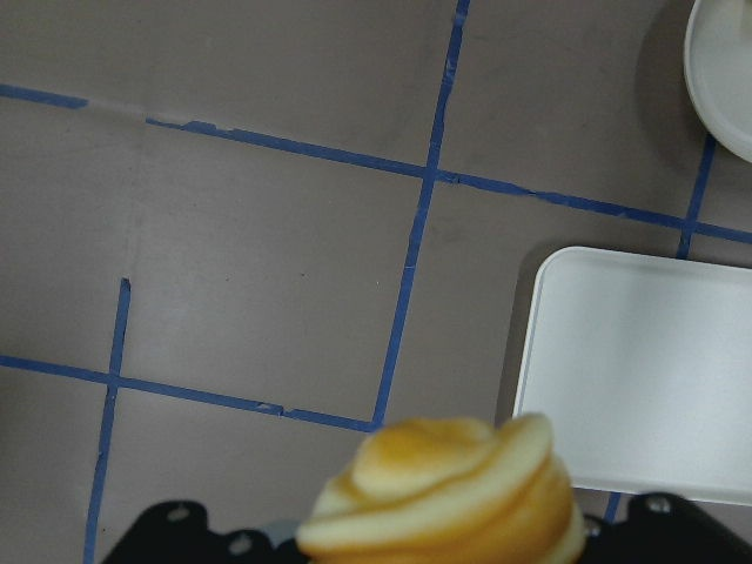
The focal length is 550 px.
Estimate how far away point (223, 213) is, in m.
0.480
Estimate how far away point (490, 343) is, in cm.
49.8
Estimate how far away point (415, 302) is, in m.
0.492
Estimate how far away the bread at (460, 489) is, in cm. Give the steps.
Real size ≈ 5.8 cm
Endpoints: (323, 489), (570, 489)
Size in the image = 570 − 323 = 247 px
Distance = focal length × real size / size in the image = 550 × 5.8 / 247 = 12.9 cm
